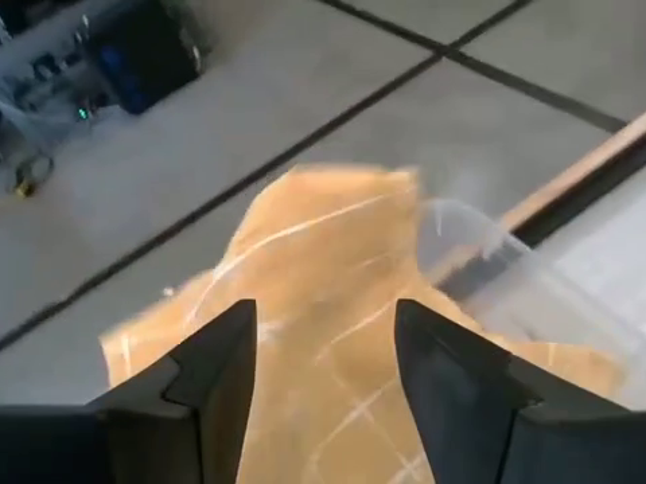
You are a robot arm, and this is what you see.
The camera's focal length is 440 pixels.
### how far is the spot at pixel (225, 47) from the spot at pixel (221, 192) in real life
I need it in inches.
My estimate is 51.6 in.

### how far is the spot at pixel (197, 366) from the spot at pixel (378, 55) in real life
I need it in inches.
My estimate is 92.5 in.

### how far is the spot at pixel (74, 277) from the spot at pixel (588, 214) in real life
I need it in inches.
My estimate is 77.8 in.

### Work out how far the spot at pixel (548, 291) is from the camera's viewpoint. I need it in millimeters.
That's 382 mm.

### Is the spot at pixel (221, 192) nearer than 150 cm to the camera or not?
No

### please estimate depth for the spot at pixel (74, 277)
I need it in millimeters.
The spot at pixel (74, 277) sits about 1852 mm away.

